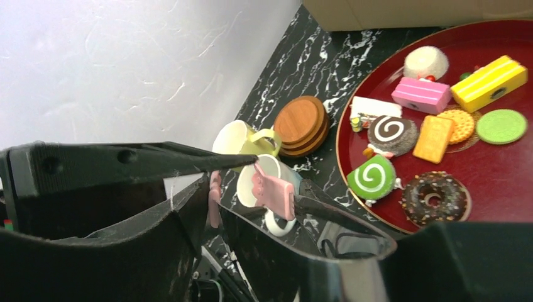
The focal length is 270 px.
Q1. How far away along the pointing direction is the yellow cake slice from the gripper fingertips? Reply in plain English.
A1. 0.185 meters from the fingertips.

Q2. How far away along the pointing direction is the chocolate donut @ x=432, y=184 from the gripper fingertips? Reply in plain English.
A2. 0.089 meters from the fingertips.

Q3. How far away along the pointing direction is the red tray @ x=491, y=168 from the gripper fingertips? Reply in plain English.
A3. 0.099 meters from the fingertips.

Q4. Horizontally speaking, is the red tray right of the tool tip? (Y/N)
A4. Y

Q5. Which way to the yellow cake slice from the tool tip, left or right? Reply in plain English.
A5. It's right for the yellow cake slice.

